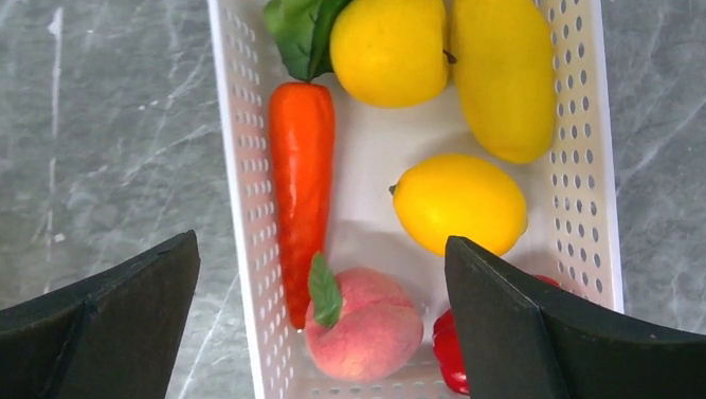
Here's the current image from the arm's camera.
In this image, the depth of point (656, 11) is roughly 0.32 metres.
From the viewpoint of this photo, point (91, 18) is 0.34 metres away.
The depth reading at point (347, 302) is 0.28 metres.
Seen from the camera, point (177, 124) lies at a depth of 0.34 metres.
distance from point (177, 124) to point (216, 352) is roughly 0.18 metres
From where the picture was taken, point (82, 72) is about 0.34 metres away.
